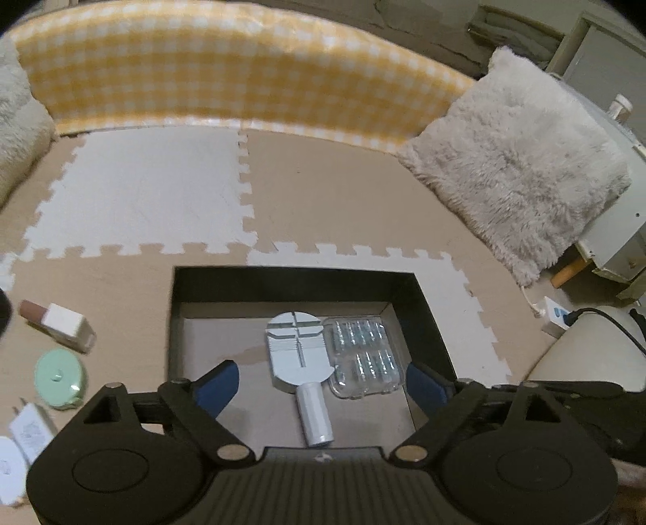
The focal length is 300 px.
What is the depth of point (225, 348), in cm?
23.6
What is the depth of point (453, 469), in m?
0.05
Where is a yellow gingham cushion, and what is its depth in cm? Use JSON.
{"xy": [242, 73], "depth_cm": 36.2}
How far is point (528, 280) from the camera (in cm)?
45.4
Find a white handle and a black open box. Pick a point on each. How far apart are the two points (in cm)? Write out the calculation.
White handle: at (314, 414), depth ≈ 20.4 cm
Black open box: at (295, 279), depth ≈ 23.4 cm
Gap across the image ≈ 9.8 cm
Depth gap = 23.4 − 20.4 = 3.0 cm
Distance = √(gap across the image² + depth gap²) = √(9.8² + 3.0²) = 10.2 cm
